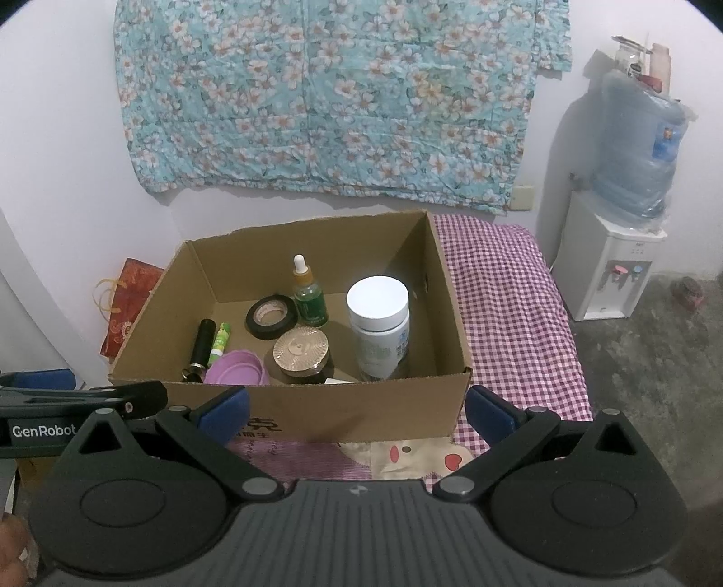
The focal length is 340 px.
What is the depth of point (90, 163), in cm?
68.4
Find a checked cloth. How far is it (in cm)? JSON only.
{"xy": [506, 316], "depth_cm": 38.3}
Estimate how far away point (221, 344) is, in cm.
38.6
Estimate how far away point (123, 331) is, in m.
0.697
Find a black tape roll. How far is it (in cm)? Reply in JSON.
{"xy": [271, 316], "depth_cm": 42.3}
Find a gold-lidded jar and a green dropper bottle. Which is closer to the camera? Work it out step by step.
Gold-lidded jar: pixel (302, 354), depth ≈ 32.4 cm
Green dropper bottle: pixel (309, 298), depth ≈ 36.8 cm
Comparison: 32.4 < 36.8
Closer: gold-lidded jar
